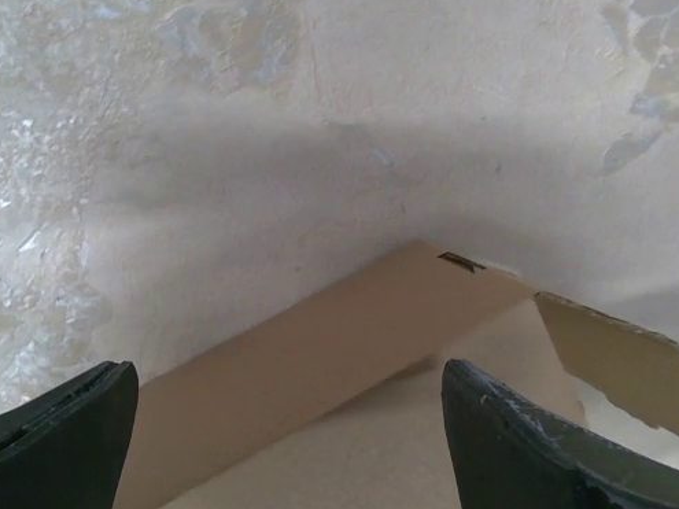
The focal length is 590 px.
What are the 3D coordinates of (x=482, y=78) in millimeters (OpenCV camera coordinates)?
(58, -71, 244)

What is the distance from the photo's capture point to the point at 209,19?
0.684 ft

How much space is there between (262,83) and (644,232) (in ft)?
0.634

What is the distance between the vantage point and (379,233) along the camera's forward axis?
0.806 ft

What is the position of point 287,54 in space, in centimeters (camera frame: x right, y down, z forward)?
(-2.0, -7.4, 21.9)

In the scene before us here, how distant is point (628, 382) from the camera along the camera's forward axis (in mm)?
199

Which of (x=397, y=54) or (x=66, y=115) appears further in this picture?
(x=397, y=54)

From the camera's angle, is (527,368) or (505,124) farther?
(505,124)

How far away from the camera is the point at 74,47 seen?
19.8cm

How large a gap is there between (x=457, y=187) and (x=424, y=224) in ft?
0.068

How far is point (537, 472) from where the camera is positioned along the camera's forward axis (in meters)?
0.087

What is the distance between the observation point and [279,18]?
21.5cm

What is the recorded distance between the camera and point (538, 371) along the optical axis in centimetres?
17.1

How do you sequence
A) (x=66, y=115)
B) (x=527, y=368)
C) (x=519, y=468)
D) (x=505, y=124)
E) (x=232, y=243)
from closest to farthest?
(x=519, y=468) < (x=527, y=368) < (x=66, y=115) < (x=232, y=243) < (x=505, y=124)

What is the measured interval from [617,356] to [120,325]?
0.178m

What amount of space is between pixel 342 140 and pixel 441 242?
6.2 cm

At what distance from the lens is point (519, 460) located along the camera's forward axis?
0.094 metres

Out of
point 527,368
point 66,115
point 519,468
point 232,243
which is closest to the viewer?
point 519,468

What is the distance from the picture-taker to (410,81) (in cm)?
23.5

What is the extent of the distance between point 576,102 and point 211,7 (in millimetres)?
157

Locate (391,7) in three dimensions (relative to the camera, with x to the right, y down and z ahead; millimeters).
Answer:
(19, -93, 227)

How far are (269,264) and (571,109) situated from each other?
0.478 feet
